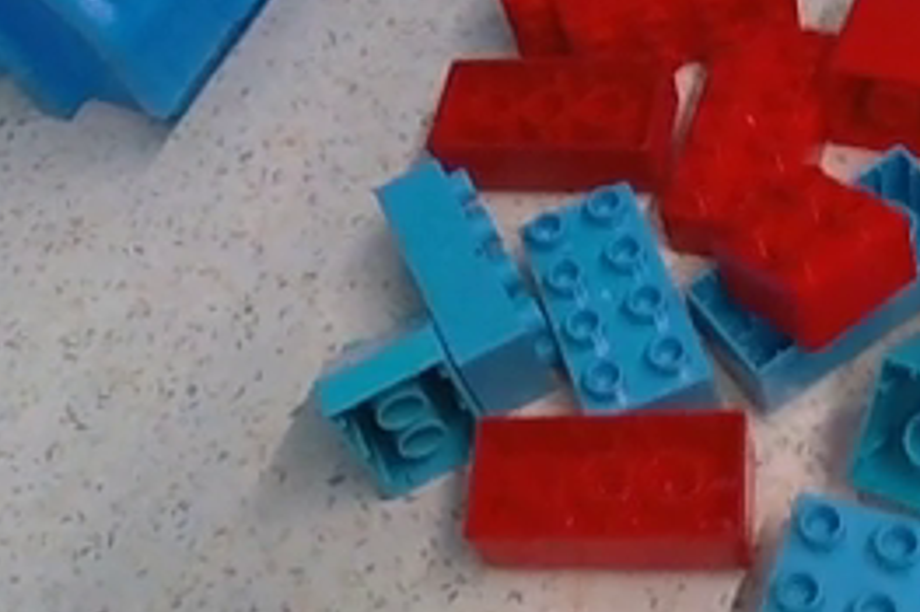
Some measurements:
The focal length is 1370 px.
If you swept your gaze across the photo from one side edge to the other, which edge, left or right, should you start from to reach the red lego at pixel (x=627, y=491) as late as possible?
Left.

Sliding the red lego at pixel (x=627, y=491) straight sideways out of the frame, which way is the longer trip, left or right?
Left.

